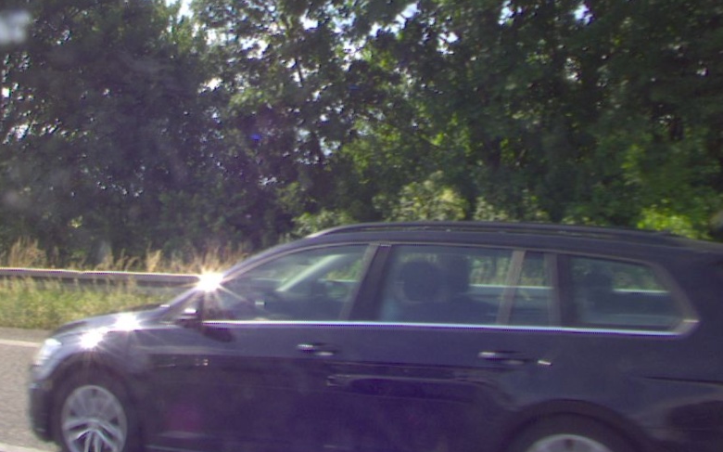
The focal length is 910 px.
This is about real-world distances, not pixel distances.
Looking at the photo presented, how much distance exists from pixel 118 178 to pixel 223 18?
383cm

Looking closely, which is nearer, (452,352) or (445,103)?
(452,352)

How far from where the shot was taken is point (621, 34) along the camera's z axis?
1566cm

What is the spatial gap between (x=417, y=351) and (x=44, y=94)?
16.0 metres

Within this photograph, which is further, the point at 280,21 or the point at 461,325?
the point at 280,21

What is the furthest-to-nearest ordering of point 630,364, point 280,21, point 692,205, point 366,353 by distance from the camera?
point 280,21 > point 692,205 > point 366,353 > point 630,364

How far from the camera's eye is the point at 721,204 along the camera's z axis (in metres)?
11.8

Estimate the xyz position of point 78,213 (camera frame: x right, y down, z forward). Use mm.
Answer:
(-5471, -222, 17018)

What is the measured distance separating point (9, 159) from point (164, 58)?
401 cm

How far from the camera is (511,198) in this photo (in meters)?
14.3

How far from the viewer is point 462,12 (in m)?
14.9

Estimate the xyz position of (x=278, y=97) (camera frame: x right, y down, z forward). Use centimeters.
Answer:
(-142, -206, 1520)

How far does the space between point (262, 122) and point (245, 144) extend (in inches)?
33.4

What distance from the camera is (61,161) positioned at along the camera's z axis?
18.8 metres

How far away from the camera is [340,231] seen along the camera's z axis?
1456 centimetres

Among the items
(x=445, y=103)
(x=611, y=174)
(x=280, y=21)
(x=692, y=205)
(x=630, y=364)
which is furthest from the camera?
(x=280, y=21)

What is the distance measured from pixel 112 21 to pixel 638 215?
1082 centimetres

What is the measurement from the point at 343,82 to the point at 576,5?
14.6 feet

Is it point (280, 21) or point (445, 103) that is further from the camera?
point (280, 21)

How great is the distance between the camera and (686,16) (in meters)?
12.9

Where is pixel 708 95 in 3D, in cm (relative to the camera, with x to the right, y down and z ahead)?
(470, -175, 1337)

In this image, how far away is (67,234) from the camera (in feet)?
55.2

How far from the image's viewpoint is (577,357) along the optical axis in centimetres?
415
